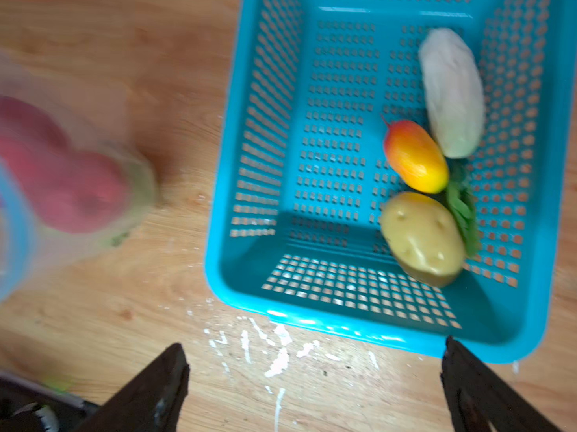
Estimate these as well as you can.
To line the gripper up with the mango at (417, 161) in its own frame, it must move 5 mm up.
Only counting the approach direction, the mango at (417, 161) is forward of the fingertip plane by 187 mm.
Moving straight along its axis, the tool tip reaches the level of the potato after 151 mm.
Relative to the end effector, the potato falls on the right.
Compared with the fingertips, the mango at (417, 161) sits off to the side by 103 mm to the right.
